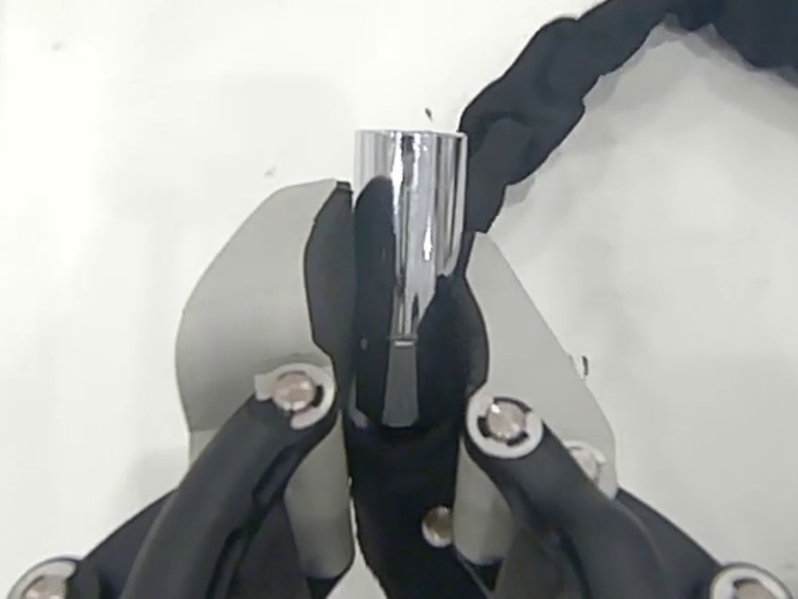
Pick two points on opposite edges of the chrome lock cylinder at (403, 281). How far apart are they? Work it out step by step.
Physical size ≈ 4.9 cm
Edges: (397, 427), (411, 129)
Size in the image = √((411 - 397)² + (427 - 129)²) = 298 px
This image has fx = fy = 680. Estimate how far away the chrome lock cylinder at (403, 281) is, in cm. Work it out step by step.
Distance from the camera = focal length × physical size / size in the image = 680 × 4.9 / 298 = 11.2 cm
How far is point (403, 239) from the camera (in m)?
0.11
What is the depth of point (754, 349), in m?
0.17
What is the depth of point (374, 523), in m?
0.11
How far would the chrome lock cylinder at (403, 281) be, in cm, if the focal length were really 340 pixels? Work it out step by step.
Distance from the camera = focal length × physical size / size in the image = 340 × 4.9 / 298 = 5.6 cm
